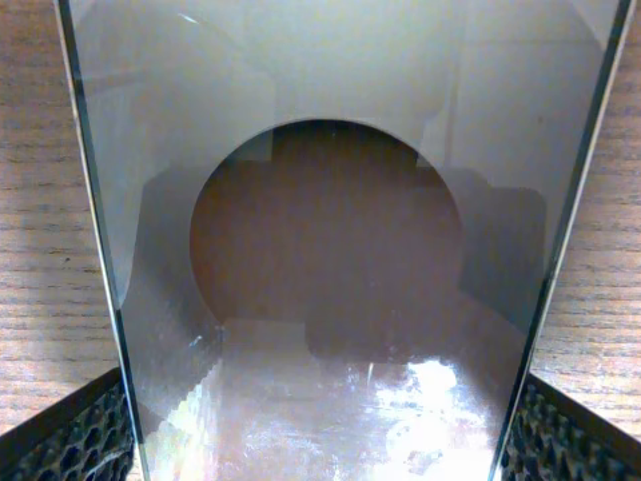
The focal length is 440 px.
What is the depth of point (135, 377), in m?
0.084
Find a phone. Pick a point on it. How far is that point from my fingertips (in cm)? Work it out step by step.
Where the fingertips would meet: pixel (315, 394), depth ≈ 9.5 cm
Phone: pixel (338, 144), depth ≈ 6.6 cm
Ahead = object depth − fingertip depth = 6.6 − 9.5 = -2.9 cm
Right of the fingertips ≈ 0.4 cm
Down from the fingertips ≈ -4.8 cm
Total distance = √(ahead² + right² + down²) = √((-2.9)² + 0.4² + (-4.8)²) = 5.6 cm
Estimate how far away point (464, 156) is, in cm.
6.7
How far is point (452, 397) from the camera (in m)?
0.085
